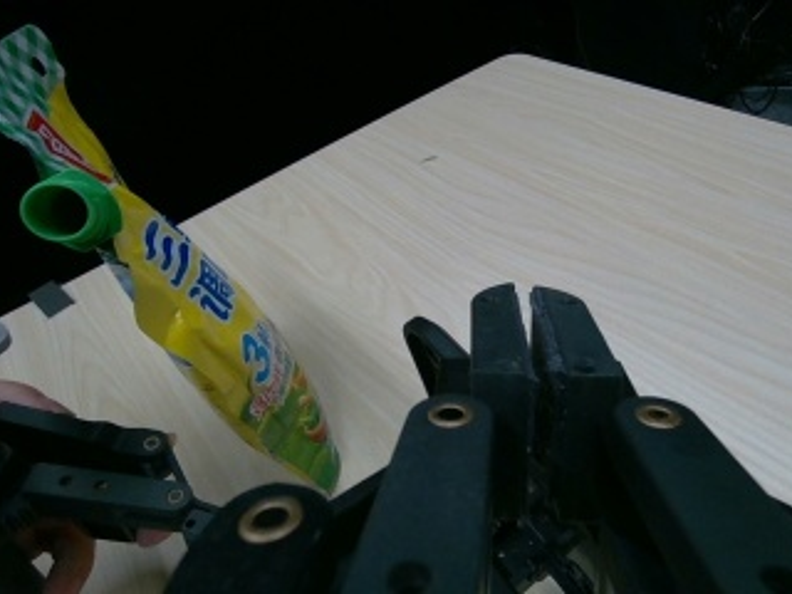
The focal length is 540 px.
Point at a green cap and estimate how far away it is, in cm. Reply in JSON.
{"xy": [68, 206], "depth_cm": 14.9}
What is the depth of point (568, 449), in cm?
8.0
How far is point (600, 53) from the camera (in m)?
1.461
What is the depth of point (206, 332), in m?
0.194
